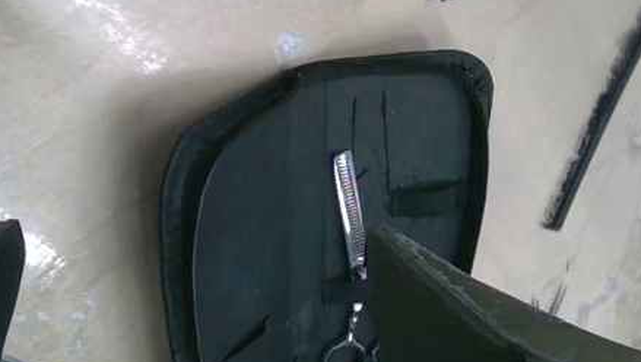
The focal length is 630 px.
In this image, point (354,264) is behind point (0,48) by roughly 14 cm.
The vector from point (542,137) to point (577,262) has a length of 15 cm.
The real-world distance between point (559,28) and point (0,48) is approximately 32 cm.
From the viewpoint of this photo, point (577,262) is 53 cm away.
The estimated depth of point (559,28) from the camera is 40 cm.
